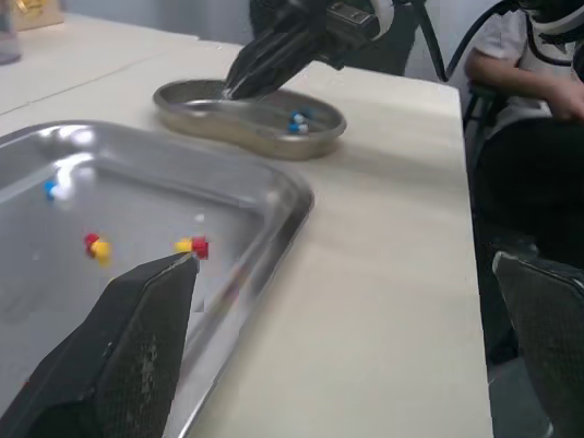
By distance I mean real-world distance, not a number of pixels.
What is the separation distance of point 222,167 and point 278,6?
0.110 meters

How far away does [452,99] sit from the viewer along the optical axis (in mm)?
573

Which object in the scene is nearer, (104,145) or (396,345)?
(396,345)

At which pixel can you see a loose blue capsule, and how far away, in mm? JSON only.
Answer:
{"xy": [299, 125], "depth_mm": 409}

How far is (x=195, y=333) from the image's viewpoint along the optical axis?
198 mm

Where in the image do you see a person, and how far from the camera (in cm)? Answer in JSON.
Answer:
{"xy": [549, 128], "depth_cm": 89.4}

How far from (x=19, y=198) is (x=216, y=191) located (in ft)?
0.400

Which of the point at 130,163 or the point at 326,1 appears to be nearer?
the point at 326,1

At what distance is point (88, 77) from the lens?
1.584 ft

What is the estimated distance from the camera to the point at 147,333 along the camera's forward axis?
0.072 metres

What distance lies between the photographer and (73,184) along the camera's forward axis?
295 mm

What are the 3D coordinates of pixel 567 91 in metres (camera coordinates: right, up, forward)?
(0.591, 0.274, 0.895)

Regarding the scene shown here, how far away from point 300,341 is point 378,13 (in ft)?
0.653

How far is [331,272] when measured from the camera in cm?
24.6

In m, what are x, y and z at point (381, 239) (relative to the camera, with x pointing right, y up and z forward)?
(0.058, -0.014, 0.277)

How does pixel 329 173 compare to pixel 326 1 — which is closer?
pixel 326 1

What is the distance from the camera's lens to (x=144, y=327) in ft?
0.233

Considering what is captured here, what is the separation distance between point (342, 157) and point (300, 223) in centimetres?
15.1

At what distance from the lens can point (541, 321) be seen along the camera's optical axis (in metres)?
0.081
